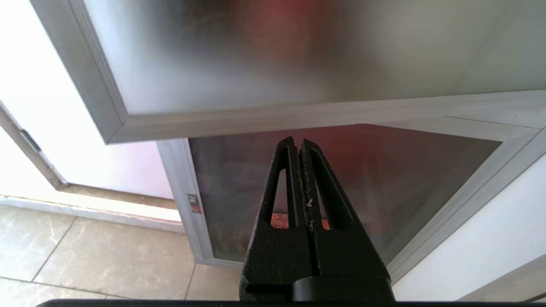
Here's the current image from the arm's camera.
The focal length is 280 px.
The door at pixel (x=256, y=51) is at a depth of 14.6 in.
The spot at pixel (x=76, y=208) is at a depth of 47.1 in.
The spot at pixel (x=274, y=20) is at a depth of 13.5 in.
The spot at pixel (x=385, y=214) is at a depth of 24.5 in.
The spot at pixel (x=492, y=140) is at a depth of 17.2 in.
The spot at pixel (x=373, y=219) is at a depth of 25.4 in.
